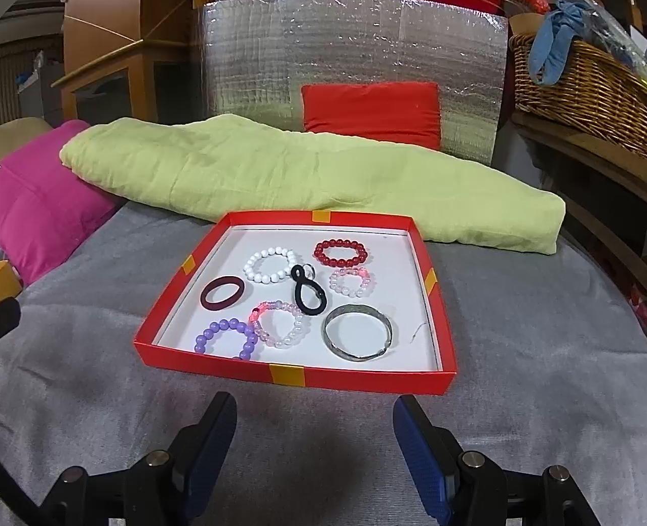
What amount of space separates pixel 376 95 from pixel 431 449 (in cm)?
93.3

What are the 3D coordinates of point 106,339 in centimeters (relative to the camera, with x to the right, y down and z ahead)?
(-22.4, 7.0, 25.6)

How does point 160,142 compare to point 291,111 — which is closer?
point 160,142

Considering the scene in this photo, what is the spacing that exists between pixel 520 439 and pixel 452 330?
0.127 meters

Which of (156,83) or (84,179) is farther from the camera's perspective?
(156,83)

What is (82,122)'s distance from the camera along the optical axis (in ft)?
1.849

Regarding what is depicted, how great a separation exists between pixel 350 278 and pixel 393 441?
7.32 inches

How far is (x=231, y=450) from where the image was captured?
17.5 cm

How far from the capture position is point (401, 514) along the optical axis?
0.139 m

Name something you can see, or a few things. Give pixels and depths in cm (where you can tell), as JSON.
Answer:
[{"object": "wicker basket", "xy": [586, 85]}, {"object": "rolled green blanket", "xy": [307, 180], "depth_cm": 45.0}, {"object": "red cushion", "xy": [370, 110], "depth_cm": 82.4}, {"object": "red tray", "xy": [291, 375], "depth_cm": 21.3}, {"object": "silver bangle", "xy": [358, 335]}, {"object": "dark maroon ring", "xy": [222, 292]}]

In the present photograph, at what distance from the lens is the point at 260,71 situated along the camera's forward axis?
0.865 meters

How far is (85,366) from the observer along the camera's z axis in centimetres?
22.5

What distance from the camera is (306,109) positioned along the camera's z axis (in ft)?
2.913

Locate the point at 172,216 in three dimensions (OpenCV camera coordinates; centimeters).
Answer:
(-25.3, -8.6, 48.2)

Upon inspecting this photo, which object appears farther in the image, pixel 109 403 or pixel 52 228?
pixel 52 228

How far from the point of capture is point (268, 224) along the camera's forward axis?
0.440 meters

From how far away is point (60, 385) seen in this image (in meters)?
0.201

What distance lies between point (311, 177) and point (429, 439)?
1.374 ft
